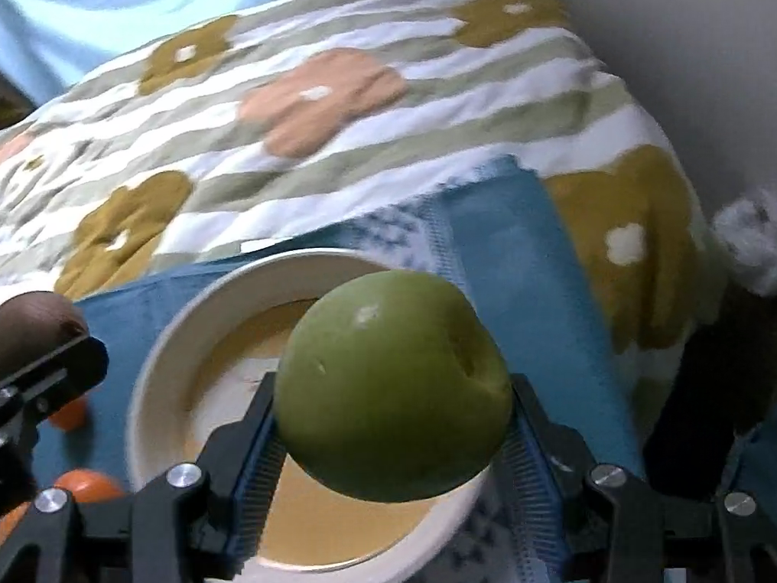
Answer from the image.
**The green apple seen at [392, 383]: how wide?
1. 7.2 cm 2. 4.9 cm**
2.

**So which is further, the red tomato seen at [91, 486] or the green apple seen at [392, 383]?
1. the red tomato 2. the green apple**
1.

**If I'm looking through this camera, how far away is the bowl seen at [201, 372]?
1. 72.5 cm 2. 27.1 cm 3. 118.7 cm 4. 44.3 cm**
2.

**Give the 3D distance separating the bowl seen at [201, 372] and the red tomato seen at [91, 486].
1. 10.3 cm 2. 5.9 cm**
1.

